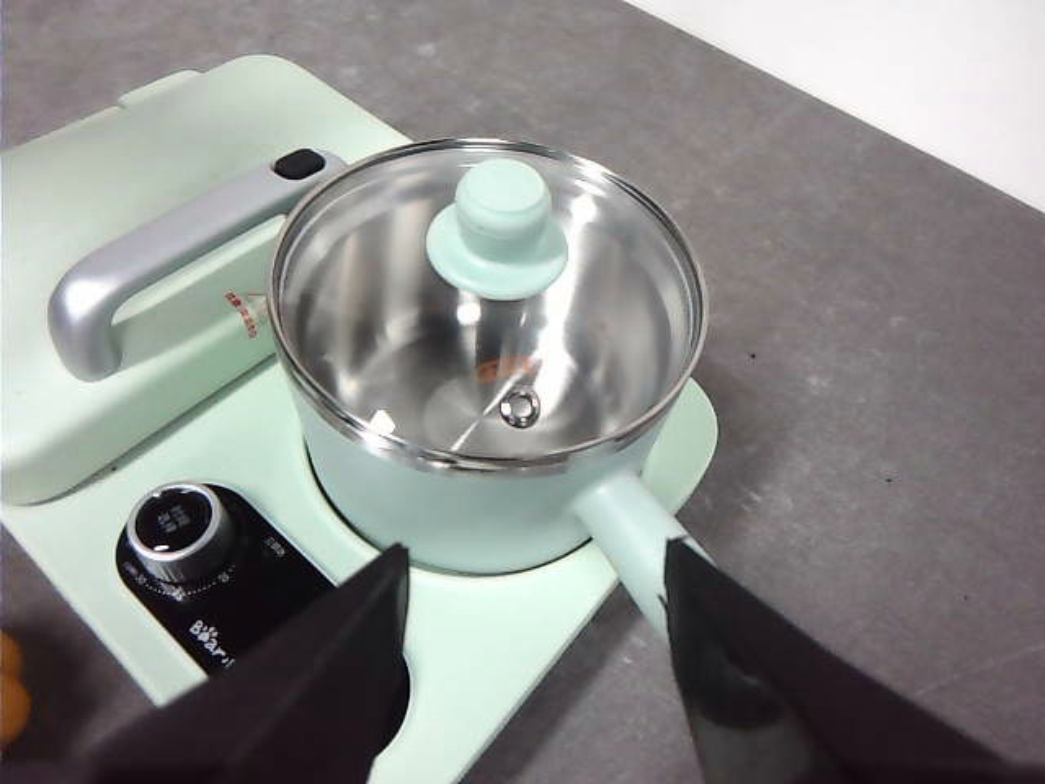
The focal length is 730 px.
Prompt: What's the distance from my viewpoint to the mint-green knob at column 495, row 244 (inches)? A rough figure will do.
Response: Around 9 inches.

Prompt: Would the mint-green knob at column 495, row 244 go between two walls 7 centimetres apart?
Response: yes

